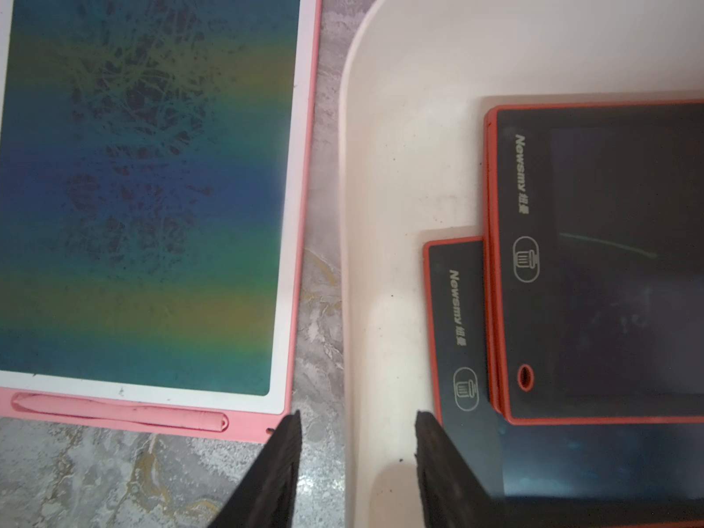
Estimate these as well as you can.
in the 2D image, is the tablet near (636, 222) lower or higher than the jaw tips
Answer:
Higher
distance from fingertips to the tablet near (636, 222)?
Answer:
About 15.8 centimetres
